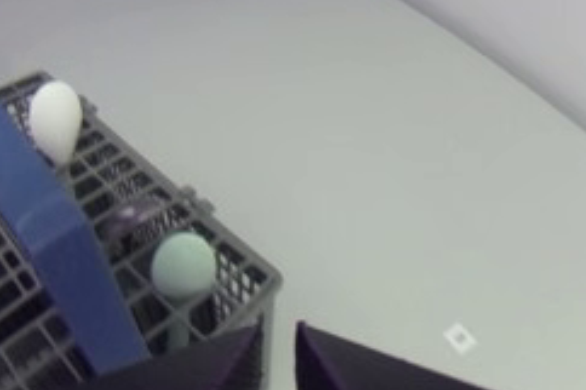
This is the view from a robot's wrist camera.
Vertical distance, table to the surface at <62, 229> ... 8.1 inches
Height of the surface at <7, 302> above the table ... 4.7 inches
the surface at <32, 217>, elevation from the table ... 8.2 inches
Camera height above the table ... 11.8 inches
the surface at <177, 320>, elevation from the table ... 4.6 inches
